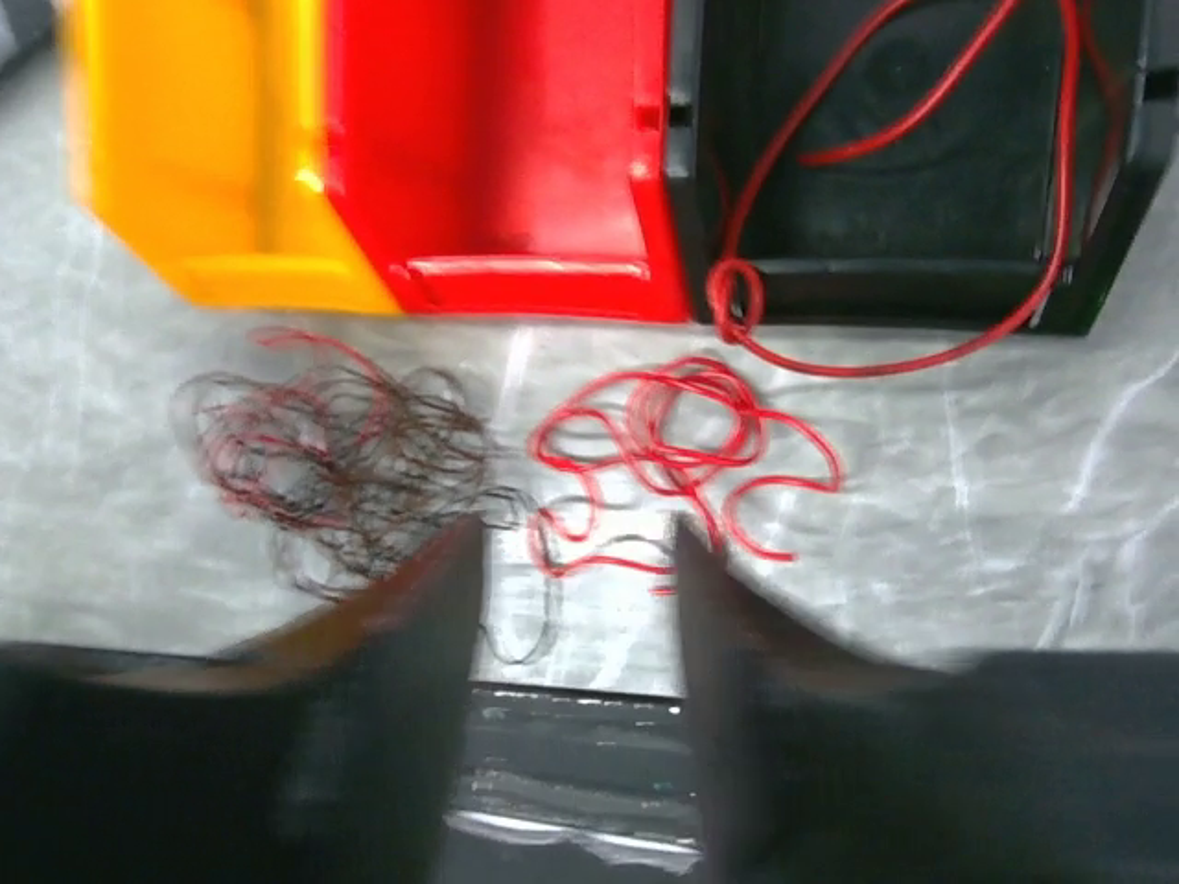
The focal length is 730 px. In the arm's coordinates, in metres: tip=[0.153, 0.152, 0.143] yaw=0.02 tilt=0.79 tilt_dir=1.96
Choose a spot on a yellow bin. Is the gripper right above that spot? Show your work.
Yellow bin: pixel (194, 96)
Where the gripper would land: (723, 432)
Offset right in the picture ≈ -0.233 m
Offset up in the picture ≈ 0.143 m
Picture right, in the arm's axes = (cos(yaw), sin(yaw)) = (cos(0.02), sin(0.02)) = (1.000, 0.020)
Picture up, in the arm's axes = (-sin(yaw), cos(yaw)) = (-0.020, 1.000)
Move = offset right × picture right + offset up × picture up = -0.233 × (1.000, 0.020) + 0.143 × (-0.020, 1.000) = (-0.236, 0.138) m
Target = tip + move = (0.153, 0.152) + (-0.236, 0.138) = (-0.083, 0.290) m
Length of the move = √((-0.236)² + 0.138²) = 0.273 m
Lined up (within 0.02 m)? 0.273 ≥ 0.02, so no
